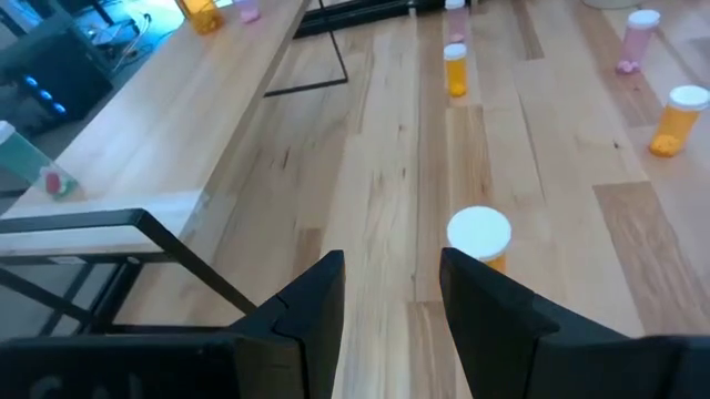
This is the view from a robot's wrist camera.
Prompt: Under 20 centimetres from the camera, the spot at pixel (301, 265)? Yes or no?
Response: no

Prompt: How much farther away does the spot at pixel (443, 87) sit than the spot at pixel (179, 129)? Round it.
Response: roughly 19 centimetres

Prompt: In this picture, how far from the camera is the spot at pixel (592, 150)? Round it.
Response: roughly 36 centimetres

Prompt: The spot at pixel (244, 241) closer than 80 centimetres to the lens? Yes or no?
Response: yes

